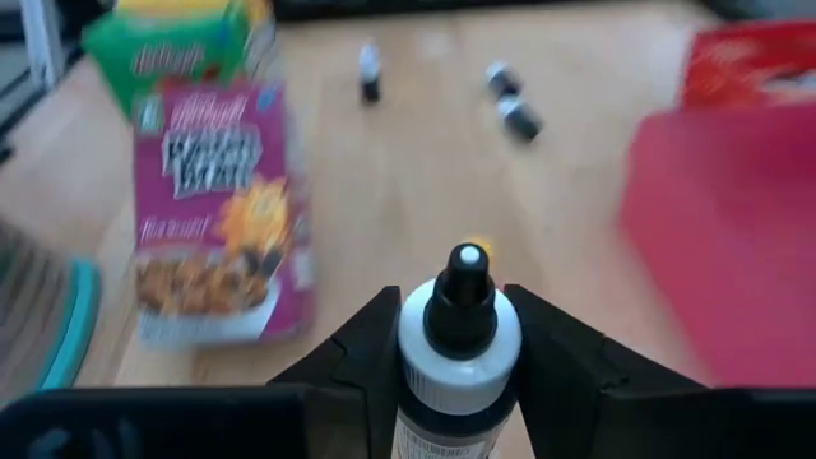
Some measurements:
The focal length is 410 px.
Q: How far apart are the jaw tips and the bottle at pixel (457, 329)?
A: 1 inch
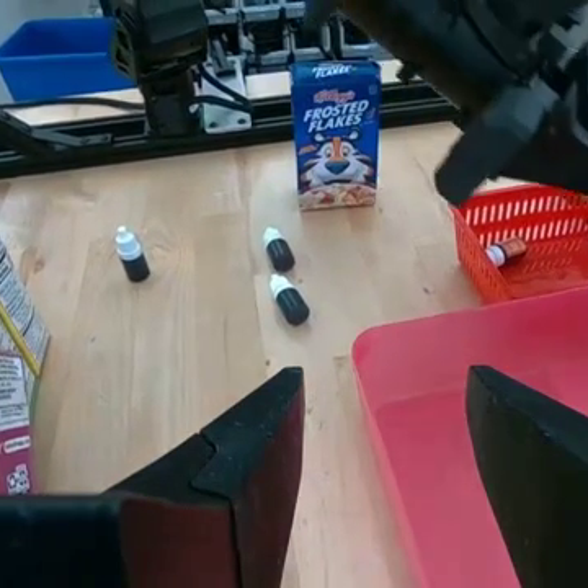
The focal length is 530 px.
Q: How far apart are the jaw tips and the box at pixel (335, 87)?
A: 14 inches
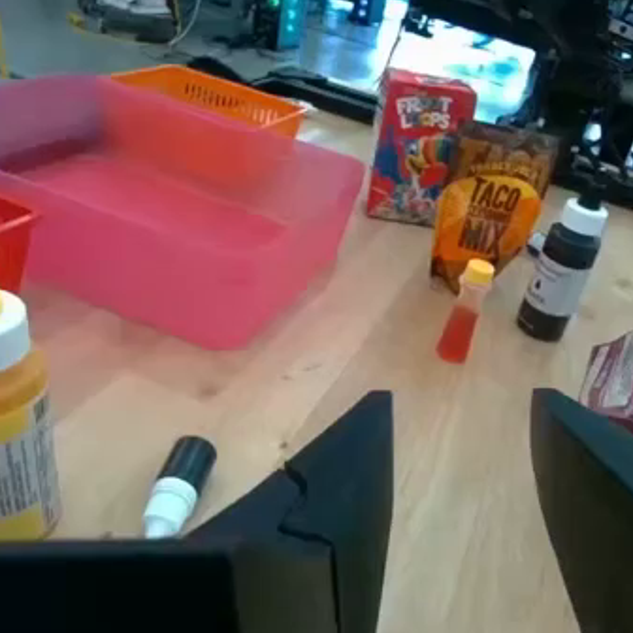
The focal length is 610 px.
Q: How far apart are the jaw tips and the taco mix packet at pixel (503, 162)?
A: 13 inches
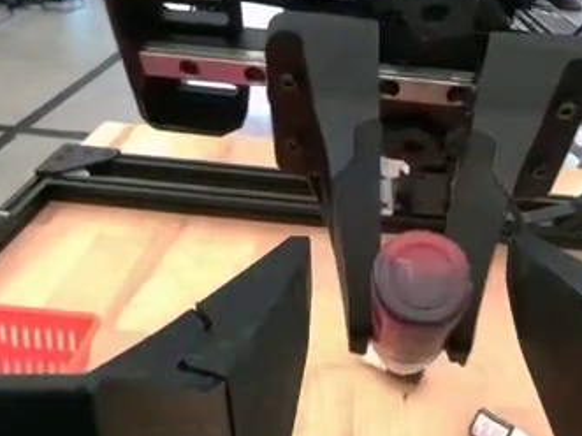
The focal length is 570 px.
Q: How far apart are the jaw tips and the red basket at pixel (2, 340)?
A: 13 inches
